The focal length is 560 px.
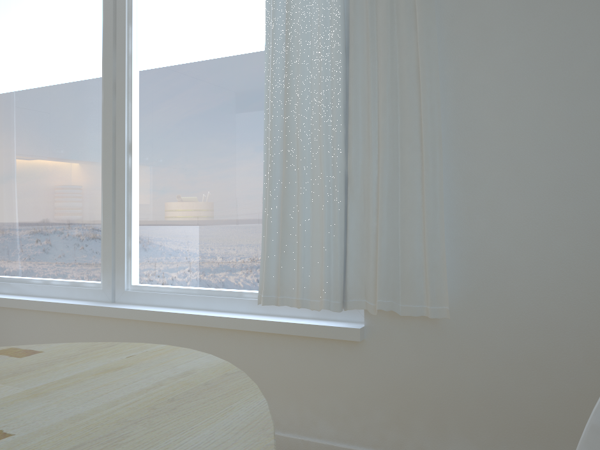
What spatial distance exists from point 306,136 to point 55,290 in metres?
1.74

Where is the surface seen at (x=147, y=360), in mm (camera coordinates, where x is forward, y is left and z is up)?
(995, 264, -235)

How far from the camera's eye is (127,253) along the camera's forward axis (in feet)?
9.38

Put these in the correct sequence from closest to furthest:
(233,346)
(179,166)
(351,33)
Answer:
(351,33), (233,346), (179,166)

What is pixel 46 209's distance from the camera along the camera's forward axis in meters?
3.14

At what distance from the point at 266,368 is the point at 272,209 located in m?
0.68

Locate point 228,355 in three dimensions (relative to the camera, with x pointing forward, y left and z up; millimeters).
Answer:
(2504, 311, -567)

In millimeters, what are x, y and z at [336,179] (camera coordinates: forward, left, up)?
(2132, -139, 172)

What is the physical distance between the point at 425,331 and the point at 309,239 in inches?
21.6

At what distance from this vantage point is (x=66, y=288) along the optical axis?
9.94ft

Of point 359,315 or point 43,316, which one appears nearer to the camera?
point 359,315

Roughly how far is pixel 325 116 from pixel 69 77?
1.68 metres

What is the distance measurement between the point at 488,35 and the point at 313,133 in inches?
28.8

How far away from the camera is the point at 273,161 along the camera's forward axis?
229cm

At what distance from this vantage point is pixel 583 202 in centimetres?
187

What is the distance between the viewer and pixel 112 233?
2886 mm

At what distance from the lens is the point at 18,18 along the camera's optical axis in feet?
10.6

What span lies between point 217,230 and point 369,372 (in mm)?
944

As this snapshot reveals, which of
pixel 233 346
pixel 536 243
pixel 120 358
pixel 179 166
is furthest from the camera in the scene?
pixel 179 166

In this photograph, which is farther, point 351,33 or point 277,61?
point 277,61

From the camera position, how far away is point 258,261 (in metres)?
2.54

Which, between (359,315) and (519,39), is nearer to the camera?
(519,39)

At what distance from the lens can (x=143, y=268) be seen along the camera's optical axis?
2835 millimetres
